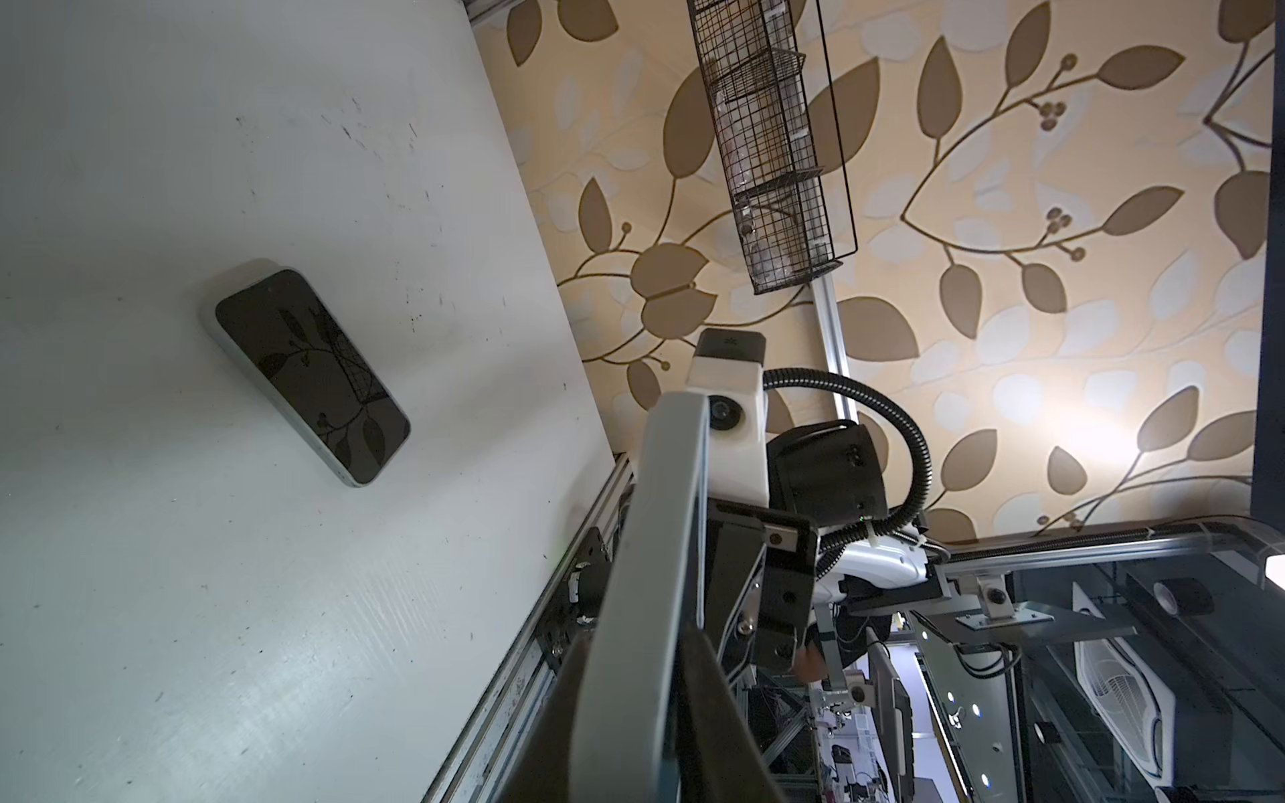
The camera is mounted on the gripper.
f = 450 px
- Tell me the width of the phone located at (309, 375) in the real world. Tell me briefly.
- The phone located at (309, 375) has a width of 7 centimeters.
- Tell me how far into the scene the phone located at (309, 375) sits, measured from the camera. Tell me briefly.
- In this image, the depth of the phone located at (309, 375) is roughly 32 centimeters.
